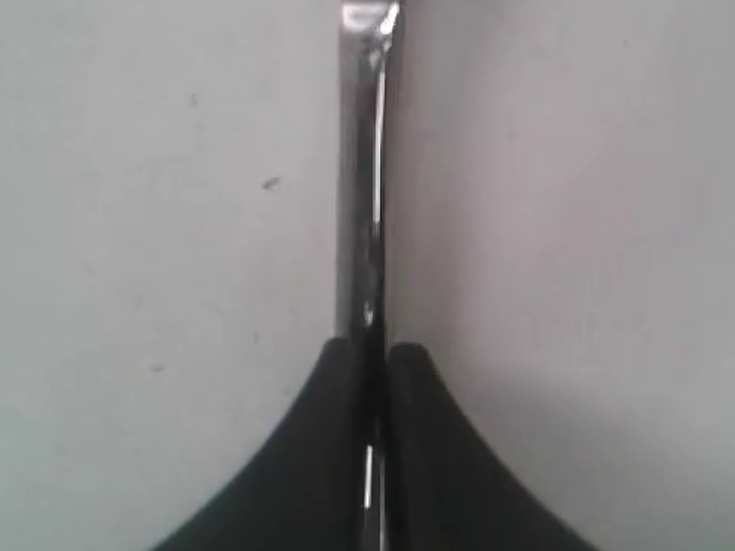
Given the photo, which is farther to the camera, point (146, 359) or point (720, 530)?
point (720, 530)

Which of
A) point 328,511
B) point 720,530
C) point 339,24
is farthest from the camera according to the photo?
point 720,530

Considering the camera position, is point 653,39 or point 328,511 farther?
point 653,39

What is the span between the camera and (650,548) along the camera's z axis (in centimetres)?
15.6

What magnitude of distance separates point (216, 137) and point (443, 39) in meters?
0.042

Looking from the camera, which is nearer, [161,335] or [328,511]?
[328,511]

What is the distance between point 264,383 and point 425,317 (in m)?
0.031

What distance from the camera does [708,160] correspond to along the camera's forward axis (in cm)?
13.9

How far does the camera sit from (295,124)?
0.123m

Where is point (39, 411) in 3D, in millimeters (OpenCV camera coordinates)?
(-55, 23, 127)

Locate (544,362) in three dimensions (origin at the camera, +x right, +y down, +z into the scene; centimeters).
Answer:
(3.4, 1.7, 14.2)

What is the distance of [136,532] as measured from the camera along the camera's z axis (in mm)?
135

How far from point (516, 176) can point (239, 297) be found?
0.178ft

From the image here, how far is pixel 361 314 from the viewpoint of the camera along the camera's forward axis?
0.131 metres

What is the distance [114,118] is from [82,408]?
0.162 ft

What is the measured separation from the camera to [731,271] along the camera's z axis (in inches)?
5.70

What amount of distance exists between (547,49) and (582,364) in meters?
0.060

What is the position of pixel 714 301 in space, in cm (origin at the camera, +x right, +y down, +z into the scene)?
(6.9, 0.5, 14.6)

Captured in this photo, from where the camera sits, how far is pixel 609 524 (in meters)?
0.153

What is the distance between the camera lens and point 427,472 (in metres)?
0.085

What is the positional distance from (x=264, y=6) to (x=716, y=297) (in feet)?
0.335

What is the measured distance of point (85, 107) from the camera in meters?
0.117

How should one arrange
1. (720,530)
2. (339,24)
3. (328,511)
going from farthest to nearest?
(720,530), (339,24), (328,511)
